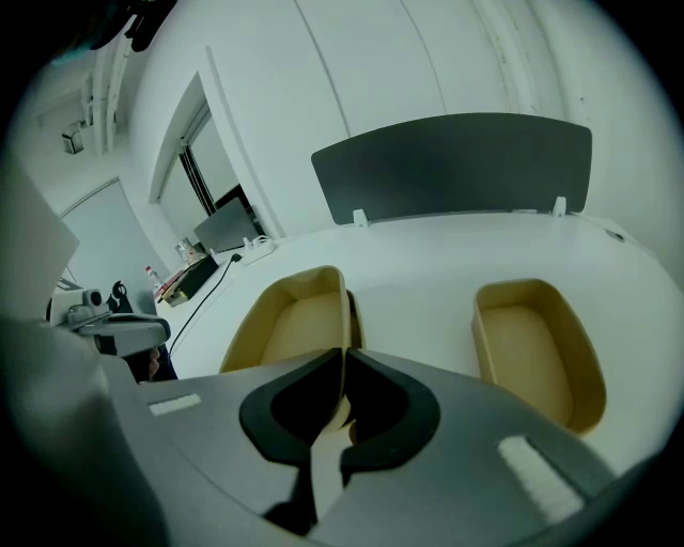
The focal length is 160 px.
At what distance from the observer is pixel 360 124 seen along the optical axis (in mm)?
395

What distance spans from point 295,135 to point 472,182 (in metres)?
0.583

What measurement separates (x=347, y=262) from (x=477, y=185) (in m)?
0.374

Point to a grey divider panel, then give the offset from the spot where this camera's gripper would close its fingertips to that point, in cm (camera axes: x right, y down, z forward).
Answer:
(459,166), offset (27.9, -30.1, 18.4)

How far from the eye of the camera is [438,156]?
29.6 cm

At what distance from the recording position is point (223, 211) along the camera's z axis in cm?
69.0

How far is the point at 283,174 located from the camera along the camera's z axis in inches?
22.79

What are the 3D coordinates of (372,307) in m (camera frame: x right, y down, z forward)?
(0.044, 0.054, 0.236)

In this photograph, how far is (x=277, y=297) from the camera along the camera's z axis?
201 millimetres

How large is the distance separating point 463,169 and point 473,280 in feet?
0.926

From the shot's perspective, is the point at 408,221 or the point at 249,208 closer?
the point at 408,221

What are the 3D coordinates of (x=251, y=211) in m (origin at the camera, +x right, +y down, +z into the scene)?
(-0.454, -0.298, 0.709)

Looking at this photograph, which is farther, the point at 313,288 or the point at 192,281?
the point at 192,281

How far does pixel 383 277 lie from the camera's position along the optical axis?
28.0cm

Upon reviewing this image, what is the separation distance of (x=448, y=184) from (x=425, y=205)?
0.080 m

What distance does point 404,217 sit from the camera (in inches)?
17.46

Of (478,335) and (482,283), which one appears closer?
(478,335)

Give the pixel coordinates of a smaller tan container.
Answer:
[533,347]

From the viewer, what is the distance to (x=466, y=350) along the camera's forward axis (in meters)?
0.140
